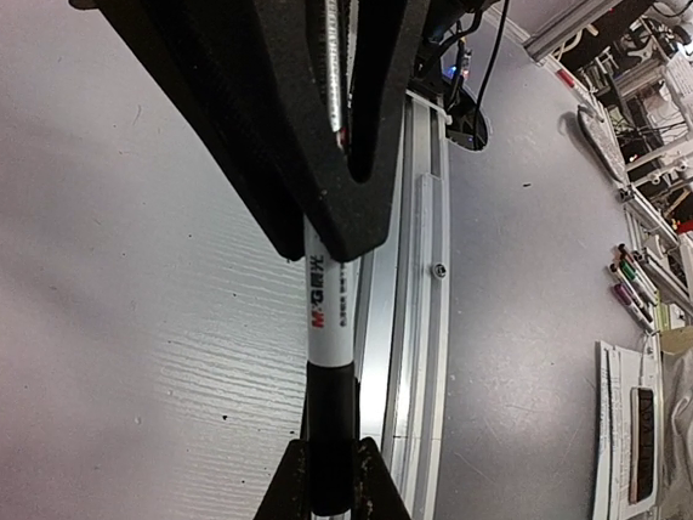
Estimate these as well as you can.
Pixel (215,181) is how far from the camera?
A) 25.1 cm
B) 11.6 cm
A
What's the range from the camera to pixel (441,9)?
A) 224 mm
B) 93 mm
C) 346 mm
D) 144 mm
C
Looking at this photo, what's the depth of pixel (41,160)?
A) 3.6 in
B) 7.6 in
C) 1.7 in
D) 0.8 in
B
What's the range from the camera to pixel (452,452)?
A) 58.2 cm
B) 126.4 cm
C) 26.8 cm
C
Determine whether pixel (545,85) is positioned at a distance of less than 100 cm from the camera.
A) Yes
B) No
A
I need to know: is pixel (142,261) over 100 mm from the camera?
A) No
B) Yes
B
